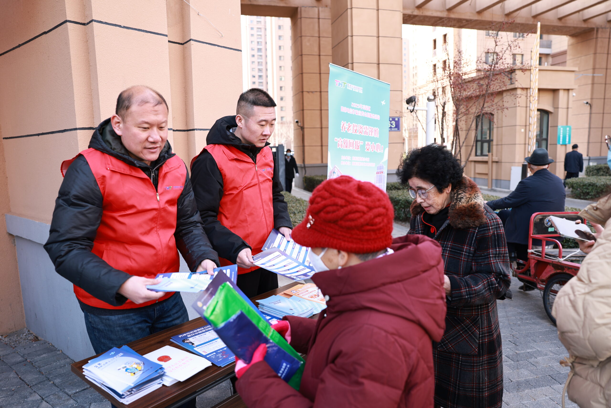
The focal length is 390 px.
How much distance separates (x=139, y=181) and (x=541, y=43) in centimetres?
3439

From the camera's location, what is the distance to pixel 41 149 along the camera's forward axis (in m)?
3.32

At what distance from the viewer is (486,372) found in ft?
6.74

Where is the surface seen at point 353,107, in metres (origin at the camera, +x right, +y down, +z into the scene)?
(0.41, -0.83, 3.39)

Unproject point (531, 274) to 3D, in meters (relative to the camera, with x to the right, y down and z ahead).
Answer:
(2.66, 0.83, 4.62)

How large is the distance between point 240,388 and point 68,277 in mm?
1063

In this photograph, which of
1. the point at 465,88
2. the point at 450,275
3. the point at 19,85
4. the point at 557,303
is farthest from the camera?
the point at 465,88

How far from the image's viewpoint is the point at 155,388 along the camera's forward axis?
1.55 meters

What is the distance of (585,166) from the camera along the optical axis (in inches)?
702

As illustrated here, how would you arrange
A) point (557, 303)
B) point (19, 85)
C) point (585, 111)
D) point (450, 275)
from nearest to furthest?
point (557, 303) → point (450, 275) → point (19, 85) → point (585, 111)

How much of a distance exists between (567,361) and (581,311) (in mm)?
358

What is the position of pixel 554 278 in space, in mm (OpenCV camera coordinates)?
(2743, 824, 4328)

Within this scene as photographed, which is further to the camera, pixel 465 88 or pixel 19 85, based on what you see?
pixel 465 88

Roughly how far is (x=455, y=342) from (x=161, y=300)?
1592mm

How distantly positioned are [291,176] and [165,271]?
12.7 m

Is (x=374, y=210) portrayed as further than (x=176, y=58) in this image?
No

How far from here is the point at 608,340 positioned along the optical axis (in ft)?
4.25

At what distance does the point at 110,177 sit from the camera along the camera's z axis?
1.88 m

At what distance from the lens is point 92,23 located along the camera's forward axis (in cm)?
293

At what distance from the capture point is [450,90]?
11.8m

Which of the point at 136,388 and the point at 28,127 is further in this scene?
the point at 28,127

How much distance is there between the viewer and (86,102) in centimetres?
300

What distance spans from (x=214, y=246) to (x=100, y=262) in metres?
0.81
